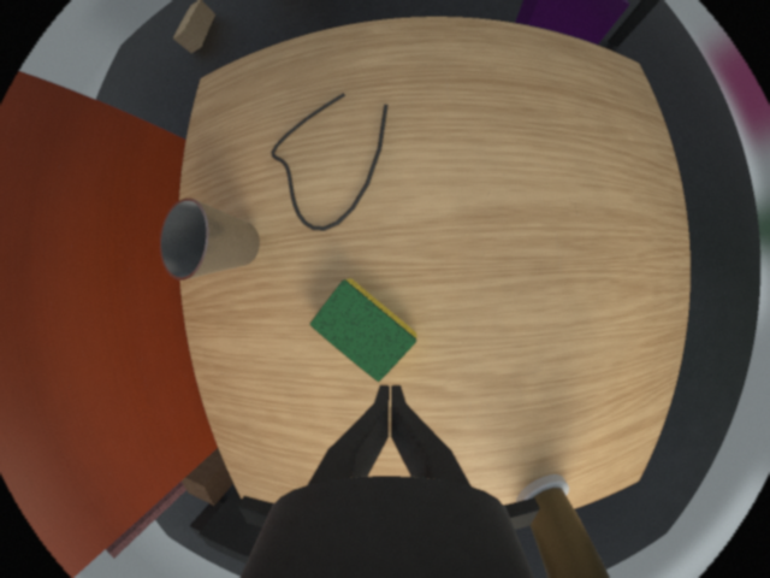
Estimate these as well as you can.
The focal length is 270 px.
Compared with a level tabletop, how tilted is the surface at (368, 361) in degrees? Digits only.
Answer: 0
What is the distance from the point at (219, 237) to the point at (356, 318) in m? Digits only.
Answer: 0.156
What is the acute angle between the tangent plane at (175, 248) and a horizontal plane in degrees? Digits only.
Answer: 83
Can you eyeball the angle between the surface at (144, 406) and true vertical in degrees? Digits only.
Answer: 0
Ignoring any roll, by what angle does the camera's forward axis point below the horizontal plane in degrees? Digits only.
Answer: 82
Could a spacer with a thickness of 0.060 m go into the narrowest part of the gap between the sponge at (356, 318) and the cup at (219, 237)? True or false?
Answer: True
